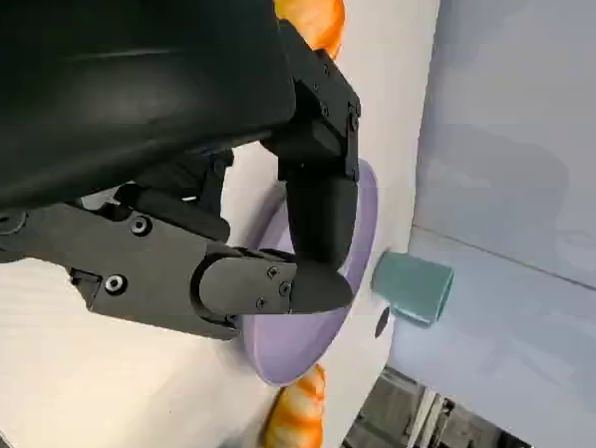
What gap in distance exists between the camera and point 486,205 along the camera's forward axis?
0.529 metres

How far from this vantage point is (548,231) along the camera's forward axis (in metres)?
0.494

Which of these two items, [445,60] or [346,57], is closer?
[346,57]

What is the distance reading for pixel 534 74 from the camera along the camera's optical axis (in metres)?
0.424

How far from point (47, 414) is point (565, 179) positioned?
1.735 ft

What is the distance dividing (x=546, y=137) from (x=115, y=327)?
47.8cm

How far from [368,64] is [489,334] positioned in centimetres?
48.2

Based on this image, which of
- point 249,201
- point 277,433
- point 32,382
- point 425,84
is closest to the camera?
point 32,382

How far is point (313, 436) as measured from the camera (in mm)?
376

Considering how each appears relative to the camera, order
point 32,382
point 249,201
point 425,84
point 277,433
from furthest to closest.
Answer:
point 425,84 → point 277,433 → point 249,201 → point 32,382

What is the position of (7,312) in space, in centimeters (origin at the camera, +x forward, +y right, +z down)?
(15.3, -11.3, 3.5)

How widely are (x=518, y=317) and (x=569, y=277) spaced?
0.340 feet

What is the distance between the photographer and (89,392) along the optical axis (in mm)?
199

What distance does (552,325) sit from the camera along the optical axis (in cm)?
55.3

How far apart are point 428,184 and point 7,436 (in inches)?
20.82

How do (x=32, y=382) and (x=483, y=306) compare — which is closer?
(x=32, y=382)

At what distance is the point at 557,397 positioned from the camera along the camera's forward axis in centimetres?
60.4

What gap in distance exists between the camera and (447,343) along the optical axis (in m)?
0.685

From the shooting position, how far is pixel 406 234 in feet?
2.062

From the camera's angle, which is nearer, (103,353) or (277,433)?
(103,353)

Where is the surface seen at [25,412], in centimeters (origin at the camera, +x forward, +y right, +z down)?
(17.2, -12.0, 8.3)

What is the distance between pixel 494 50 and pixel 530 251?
0.265 metres

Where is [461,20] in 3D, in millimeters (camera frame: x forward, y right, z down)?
(439, 186, -232)
